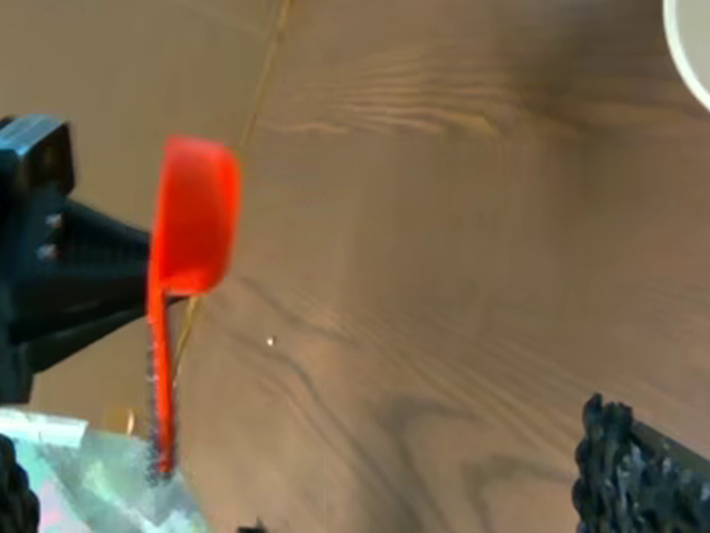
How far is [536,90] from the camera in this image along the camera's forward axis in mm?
445

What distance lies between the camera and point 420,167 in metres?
0.54

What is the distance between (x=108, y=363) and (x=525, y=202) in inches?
26.35

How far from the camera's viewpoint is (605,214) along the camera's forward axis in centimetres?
37.5

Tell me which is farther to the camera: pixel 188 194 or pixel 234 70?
pixel 234 70

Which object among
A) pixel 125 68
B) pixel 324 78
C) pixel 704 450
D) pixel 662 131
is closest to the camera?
pixel 704 450

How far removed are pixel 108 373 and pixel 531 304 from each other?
675 millimetres

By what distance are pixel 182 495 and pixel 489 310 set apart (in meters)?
0.72

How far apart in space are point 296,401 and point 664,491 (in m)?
0.55

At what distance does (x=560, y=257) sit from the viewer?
39.5 centimetres

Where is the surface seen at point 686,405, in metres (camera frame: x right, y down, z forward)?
(0.147, 0.062, 0.314)

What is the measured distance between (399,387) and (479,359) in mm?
82

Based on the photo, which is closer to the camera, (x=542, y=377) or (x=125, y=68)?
(x=542, y=377)

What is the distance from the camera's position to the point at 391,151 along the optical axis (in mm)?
578

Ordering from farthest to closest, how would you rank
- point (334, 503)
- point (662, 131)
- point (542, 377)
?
point (334, 503), point (542, 377), point (662, 131)

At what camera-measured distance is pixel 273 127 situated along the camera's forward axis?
83.5cm

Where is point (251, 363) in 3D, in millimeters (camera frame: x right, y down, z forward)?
(-115, 106, 721)

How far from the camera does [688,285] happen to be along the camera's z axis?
0.33 meters

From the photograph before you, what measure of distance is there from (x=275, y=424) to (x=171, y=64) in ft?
1.64

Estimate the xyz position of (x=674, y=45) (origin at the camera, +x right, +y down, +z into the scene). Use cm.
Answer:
(10.9, -7.6, 23.7)

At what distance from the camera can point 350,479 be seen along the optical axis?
1.692ft

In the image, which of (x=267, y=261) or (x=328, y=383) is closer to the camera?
(x=328, y=383)

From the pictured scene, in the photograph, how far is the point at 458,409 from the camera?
17.11 inches
